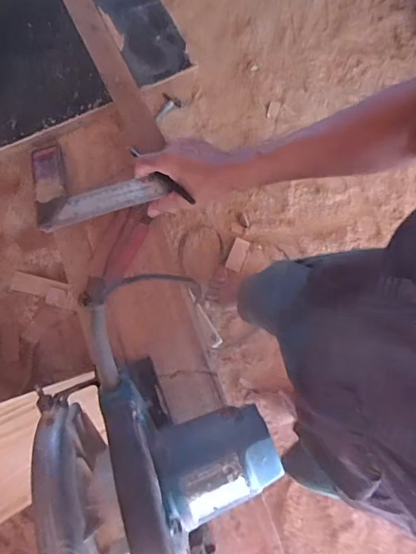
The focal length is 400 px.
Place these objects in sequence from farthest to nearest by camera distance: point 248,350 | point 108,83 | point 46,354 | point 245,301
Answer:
point 248,350 > point 46,354 > point 245,301 > point 108,83

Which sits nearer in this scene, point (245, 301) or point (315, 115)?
point (245, 301)

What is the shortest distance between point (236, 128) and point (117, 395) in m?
1.138

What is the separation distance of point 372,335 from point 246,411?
0.169m

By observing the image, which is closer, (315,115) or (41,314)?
(41,314)

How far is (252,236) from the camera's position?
130.5 cm

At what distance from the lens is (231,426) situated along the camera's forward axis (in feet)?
1.436

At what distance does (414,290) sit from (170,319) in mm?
333

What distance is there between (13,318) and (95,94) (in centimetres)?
77.4

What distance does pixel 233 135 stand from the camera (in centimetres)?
132.8

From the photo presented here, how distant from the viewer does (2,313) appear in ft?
3.575

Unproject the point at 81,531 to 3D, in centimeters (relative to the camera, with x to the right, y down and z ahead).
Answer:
(-10.8, 21.3, 37.9)

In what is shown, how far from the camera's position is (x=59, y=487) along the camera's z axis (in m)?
0.388

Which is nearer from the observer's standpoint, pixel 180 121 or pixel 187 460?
pixel 187 460

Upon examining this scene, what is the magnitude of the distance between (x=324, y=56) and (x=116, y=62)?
1116 mm

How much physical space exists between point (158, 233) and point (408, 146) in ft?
1.048

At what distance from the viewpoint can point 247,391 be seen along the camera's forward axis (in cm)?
126.2

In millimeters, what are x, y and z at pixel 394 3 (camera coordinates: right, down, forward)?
(704, -1033, 1378)

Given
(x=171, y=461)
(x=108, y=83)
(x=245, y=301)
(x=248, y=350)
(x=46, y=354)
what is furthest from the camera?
(x=248, y=350)

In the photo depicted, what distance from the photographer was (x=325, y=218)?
131.9cm

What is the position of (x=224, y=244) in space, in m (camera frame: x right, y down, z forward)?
(0.052, -0.110, 1.290)

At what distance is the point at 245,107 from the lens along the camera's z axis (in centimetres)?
132.6

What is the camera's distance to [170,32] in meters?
0.541
